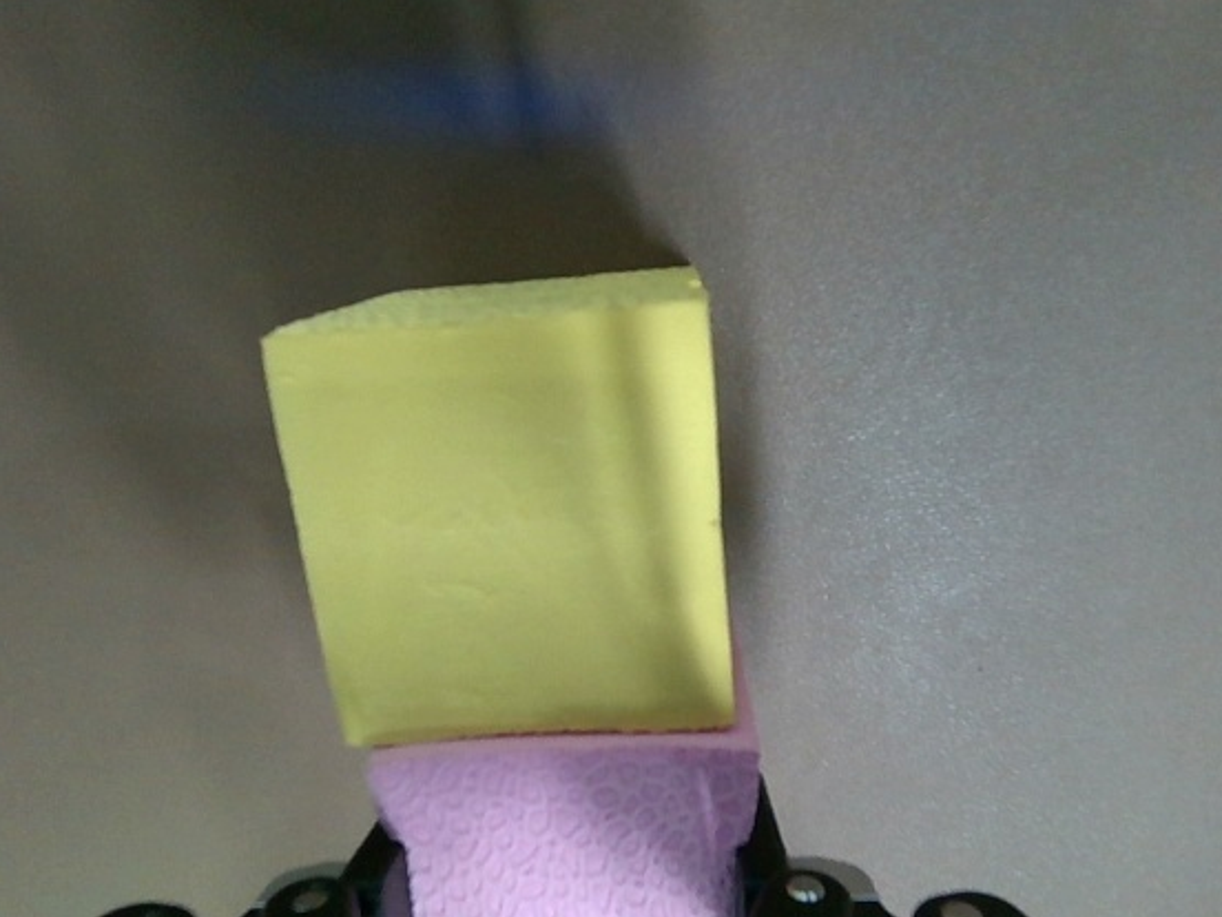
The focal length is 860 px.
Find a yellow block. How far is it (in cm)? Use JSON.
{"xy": [508, 512], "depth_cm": 11.3}
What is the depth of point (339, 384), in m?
0.109
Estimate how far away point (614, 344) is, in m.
0.105
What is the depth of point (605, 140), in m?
0.155
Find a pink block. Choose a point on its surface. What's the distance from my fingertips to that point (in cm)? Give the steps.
Where the fingertips would meet: pixel (584, 809), depth: about 16.4 cm
Pink block: pixel (570, 871), depth: about 12.5 cm
Forward = object depth - fingertip depth = 12.5 - 16.4 = -3.9 cm
Right of the fingertips: about 0.0 cm
Down from the fingertips: about -0.5 cm
Total distance = sqrt(forward^2 + right^2 + down^2) = sqrt((-3.9)^2 + 0.0^2 + (-0.5)^2) = 3.9 cm
